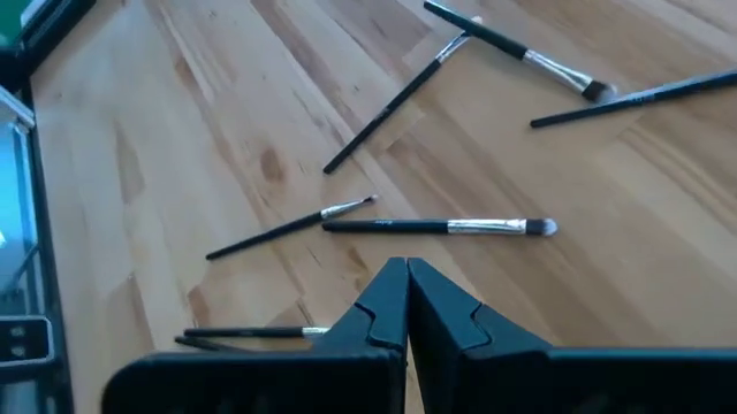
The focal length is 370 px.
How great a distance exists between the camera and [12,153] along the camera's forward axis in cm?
45.6

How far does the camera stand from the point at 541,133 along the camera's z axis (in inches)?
8.08

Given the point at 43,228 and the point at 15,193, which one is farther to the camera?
the point at 15,193

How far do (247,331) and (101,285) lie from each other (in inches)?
6.95

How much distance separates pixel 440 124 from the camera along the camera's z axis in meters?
0.233

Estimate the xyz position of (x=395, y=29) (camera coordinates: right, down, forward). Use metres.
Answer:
(0.015, -0.130, 0.270)

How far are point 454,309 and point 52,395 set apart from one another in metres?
0.388

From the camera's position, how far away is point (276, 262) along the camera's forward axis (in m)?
0.256

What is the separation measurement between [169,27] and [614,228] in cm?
45.9

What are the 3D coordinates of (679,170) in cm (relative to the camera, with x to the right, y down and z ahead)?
(14.2, -1.8, 17.3)

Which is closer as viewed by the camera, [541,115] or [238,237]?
[541,115]

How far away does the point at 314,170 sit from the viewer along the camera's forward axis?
26.5 cm

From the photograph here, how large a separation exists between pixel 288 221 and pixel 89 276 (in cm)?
22.3

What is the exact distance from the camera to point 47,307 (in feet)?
1.132

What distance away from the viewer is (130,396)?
36 millimetres

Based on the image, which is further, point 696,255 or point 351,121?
point 351,121

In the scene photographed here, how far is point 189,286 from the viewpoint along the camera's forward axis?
0.930ft

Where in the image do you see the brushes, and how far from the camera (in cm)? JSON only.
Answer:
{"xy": [443, 225], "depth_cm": 21.1}
